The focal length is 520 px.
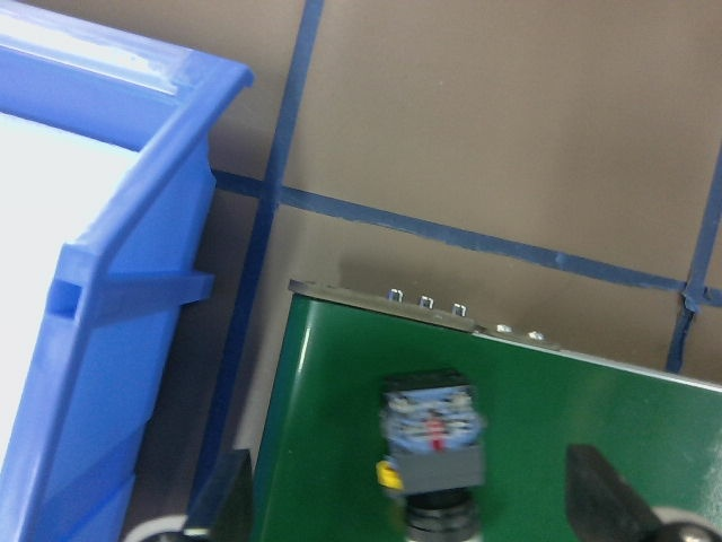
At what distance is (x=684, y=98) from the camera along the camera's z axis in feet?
0.97

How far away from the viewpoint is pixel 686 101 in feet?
0.97

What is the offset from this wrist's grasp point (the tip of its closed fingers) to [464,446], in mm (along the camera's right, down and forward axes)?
(28, 12, 50)

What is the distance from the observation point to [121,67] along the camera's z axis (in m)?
0.23

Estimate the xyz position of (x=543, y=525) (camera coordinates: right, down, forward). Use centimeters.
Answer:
(7.7, 10.9, 22.6)

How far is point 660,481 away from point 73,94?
310 millimetres

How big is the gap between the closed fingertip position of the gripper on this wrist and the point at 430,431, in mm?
53

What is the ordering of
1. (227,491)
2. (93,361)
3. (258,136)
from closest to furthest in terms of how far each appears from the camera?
(227,491)
(93,361)
(258,136)

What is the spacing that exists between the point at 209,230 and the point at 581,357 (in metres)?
0.20

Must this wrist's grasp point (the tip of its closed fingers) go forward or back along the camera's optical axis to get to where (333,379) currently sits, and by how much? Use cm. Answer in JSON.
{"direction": "forward", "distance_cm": 6.4}

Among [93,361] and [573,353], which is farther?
[573,353]

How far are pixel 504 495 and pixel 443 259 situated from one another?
4.93 inches

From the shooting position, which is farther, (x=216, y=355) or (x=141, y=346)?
(x=216, y=355)

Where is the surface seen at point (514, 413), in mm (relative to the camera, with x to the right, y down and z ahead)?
(65, 61, 225)

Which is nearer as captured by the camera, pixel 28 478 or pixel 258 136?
pixel 28 478

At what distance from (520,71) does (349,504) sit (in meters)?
0.24

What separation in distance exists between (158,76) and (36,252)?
11.1 centimetres

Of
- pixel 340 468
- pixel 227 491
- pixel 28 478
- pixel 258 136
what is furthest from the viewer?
pixel 258 136

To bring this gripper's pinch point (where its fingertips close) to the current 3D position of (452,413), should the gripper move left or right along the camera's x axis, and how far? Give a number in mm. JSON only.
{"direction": "right", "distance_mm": 24}

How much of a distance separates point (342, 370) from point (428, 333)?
1.58 inches

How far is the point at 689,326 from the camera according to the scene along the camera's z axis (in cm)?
29.7

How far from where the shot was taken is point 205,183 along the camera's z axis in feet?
0.88

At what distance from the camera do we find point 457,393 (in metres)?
0.21

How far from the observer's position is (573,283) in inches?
11.63

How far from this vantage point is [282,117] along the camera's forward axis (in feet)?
0.95

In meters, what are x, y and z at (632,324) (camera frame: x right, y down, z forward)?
(0.152, 0.029, 0.296)

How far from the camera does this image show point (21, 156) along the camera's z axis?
10.27 inches
